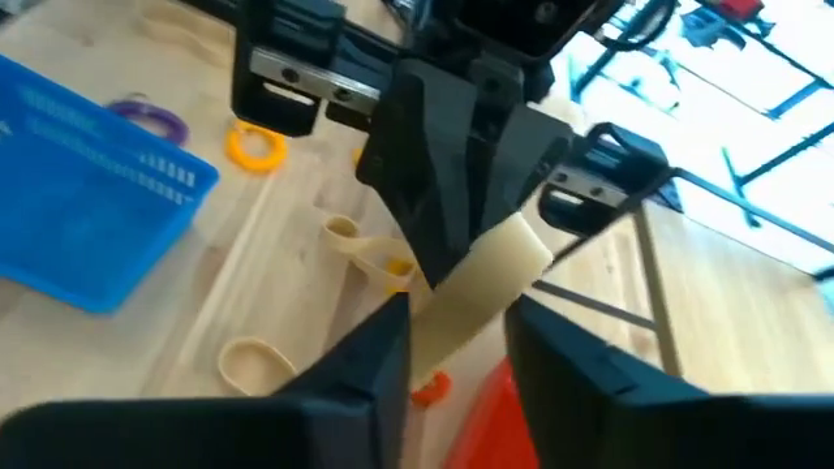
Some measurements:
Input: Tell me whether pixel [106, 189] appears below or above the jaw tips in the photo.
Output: above
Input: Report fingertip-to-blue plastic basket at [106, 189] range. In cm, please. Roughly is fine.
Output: 31
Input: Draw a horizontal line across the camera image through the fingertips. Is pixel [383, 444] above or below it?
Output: below
